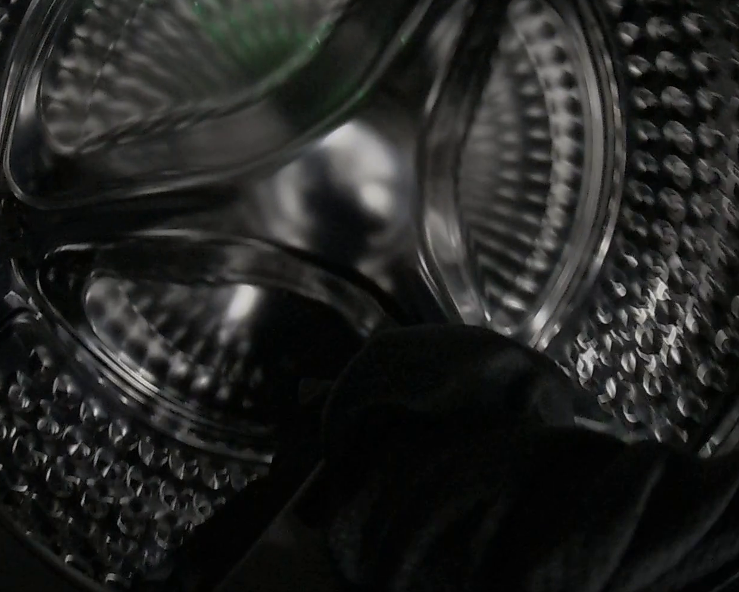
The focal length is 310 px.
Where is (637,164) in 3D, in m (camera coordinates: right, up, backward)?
(0.241, 0.112, -0.201)

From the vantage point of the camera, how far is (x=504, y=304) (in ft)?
0.888

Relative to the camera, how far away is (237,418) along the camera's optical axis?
251 mm

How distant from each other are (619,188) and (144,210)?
0.379 meters

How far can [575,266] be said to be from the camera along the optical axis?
0.263 m

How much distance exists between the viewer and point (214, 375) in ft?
0.773

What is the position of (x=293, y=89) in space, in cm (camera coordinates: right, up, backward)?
(-4.1, 10.3, -13.4)

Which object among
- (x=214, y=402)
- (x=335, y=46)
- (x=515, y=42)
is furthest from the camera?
(x=214, y=402)

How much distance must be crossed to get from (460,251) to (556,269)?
0.141m

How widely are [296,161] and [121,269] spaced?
14.4 cm

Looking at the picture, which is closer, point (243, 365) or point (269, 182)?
point (269, 182)

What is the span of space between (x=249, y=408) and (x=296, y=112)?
9.10 inches

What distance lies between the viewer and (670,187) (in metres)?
0.177

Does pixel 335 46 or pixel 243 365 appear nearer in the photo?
pixel 335 46

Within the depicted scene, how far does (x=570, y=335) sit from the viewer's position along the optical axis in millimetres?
270

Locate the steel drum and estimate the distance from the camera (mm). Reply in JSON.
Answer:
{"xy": [539, 151], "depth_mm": 219}

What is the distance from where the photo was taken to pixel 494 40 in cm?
15.5

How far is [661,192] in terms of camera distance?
18.6cm
